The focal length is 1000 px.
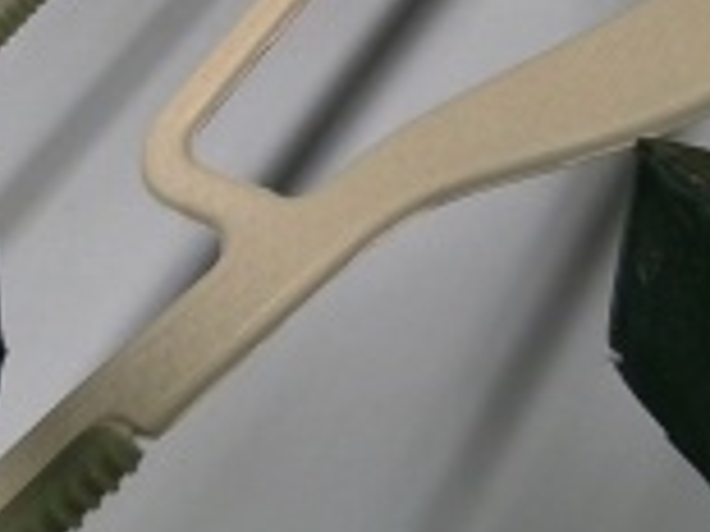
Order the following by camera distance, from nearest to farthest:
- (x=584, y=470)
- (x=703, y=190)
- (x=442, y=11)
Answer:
1. (x=703, y=190)
2. (x=584, y=470)
3. (x=442, y=11)

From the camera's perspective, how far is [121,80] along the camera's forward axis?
225 millimetres

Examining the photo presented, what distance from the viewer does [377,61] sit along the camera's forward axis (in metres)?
0.215

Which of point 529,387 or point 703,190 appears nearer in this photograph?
point 703,190

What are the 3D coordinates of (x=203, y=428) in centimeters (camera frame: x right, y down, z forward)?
(-2.8, 2.9, 18.0)

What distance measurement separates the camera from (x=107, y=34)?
0.765ft

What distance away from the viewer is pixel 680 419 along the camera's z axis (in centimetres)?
9.9

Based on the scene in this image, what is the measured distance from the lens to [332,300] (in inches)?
7.43

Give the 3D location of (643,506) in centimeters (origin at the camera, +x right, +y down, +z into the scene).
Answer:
(4.5, 3.8, 16.4)

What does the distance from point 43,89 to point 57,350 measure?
70 mm

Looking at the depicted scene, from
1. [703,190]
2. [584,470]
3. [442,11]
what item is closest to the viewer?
[703,190]

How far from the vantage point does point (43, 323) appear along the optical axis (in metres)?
0.196

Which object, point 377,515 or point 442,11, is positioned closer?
point 377,515

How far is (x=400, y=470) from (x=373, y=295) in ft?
0.110

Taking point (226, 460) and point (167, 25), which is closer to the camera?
point (226, 460)

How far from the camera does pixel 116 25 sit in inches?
9.22

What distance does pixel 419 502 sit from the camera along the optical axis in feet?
0.554

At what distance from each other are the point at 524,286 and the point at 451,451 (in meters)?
0.033

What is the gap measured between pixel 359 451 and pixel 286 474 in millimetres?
13

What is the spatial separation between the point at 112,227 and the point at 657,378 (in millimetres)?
132

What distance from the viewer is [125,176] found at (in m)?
0.211

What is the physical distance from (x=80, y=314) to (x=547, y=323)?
0.090 metres

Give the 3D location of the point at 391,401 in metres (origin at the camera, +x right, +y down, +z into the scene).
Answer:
(0.006, 0.023, 0.178)
